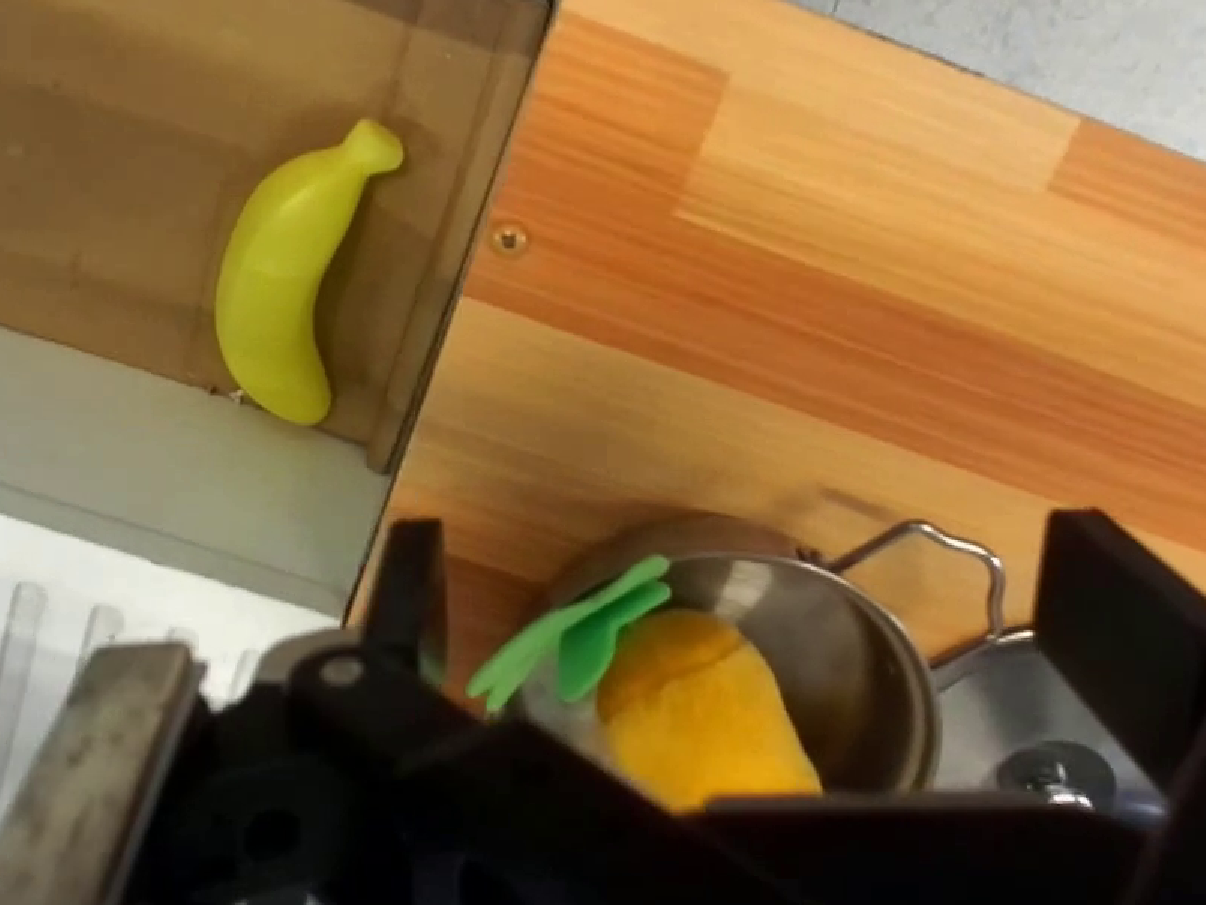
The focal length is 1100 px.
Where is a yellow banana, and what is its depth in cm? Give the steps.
Pixel: (290, 276)
Opposite edges: (255, 405), (331, 145)
Apparent span = √((331 - 255)² + (405 - 145)²) = 271 px
Actual span ≈ 8.3 cm
Distance = focal length × actual span / apparent span = 1100 × 8.3 / 271 = 33.7 cm
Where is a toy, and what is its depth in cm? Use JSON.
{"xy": [705, 712], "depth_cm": 24.1}
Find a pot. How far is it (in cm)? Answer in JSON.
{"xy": [876, 673], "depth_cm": 26.5}
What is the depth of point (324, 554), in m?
0.297
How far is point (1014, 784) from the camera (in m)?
0.288
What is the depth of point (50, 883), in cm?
8.2
